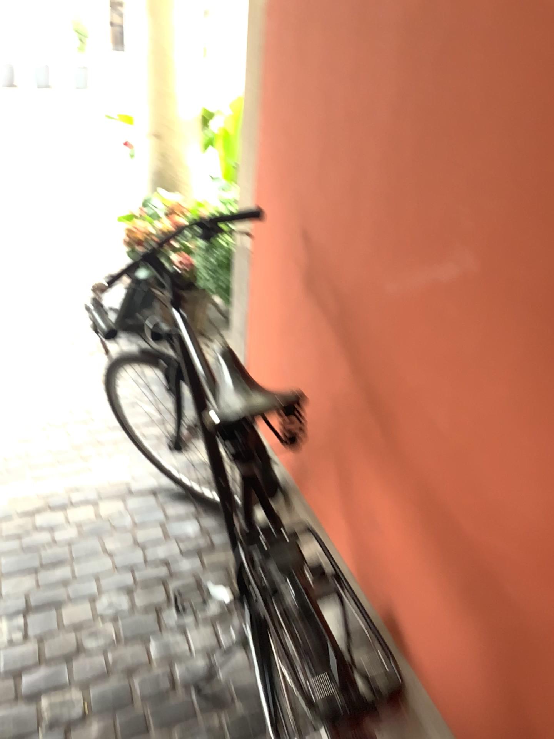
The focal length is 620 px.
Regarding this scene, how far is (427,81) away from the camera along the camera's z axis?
1.04m

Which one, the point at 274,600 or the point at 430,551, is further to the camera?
the point at 430,551

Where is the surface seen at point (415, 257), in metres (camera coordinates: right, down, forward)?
(0.26, -0.19, 1.14)

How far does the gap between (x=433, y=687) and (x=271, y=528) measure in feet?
1.62

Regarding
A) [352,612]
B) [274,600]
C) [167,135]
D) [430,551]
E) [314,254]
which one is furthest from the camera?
[167,135]

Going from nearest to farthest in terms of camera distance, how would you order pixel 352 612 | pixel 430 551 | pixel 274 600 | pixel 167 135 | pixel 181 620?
pixel 352 612
pixel 274 600
pixel 430 551
pixel 181 620
pixel 167 135

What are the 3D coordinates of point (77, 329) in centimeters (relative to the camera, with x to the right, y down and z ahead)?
(-118, -19, 367)

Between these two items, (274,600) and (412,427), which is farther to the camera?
(412,427)

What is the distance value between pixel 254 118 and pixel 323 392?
2.96 ft

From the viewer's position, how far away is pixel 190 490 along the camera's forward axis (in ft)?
7.50

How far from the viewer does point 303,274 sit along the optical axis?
5.48 feet

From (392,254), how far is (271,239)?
2.25 feet

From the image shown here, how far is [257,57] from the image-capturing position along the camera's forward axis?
6.07 feet

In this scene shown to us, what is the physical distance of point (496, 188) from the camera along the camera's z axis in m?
0.92

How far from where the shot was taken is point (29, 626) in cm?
175

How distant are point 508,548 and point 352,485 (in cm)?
58

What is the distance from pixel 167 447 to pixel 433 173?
5.76 feet

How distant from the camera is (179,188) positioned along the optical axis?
3.66 metres

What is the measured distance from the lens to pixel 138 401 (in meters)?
2.62

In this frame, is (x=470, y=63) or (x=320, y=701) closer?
(x=320, y=701)

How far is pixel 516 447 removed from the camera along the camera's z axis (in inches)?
37.0

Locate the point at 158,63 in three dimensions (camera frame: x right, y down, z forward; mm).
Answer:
(-655, -1664, 3455)

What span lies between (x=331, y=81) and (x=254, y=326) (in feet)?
2.91
